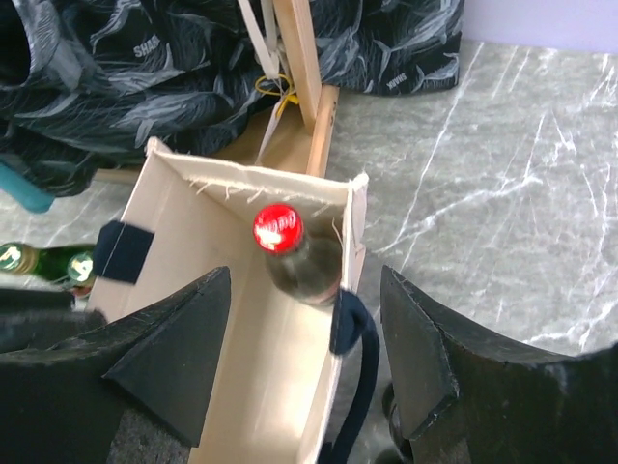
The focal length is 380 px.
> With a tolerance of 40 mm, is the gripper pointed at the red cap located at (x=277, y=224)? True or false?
True
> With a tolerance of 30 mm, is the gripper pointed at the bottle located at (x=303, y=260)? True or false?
False
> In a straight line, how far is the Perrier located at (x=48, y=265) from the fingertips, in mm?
It measures 314 mm.
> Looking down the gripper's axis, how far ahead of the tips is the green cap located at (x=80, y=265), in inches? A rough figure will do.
4 in along the approach axis.
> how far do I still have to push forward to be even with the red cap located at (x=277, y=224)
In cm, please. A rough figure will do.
That'd be 5 cm.
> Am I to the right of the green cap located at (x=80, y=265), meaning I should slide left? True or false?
True
